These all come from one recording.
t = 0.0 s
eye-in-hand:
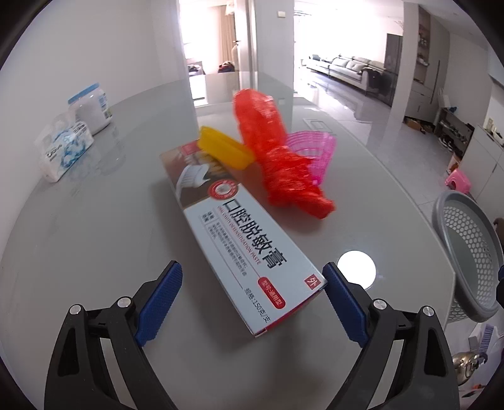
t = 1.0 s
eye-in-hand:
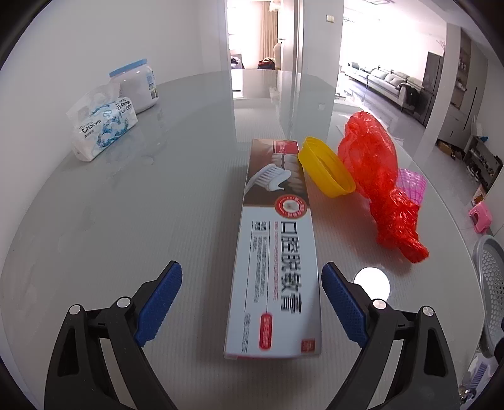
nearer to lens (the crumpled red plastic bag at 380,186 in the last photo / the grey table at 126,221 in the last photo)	The crumpled red plastic bag.
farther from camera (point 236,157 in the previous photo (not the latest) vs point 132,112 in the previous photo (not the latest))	Point 132,112 in the previous photo (not the latest).
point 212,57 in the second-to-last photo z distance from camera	405.8 centimetres.
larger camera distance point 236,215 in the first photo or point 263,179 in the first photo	Point 263,179 in the first photo.
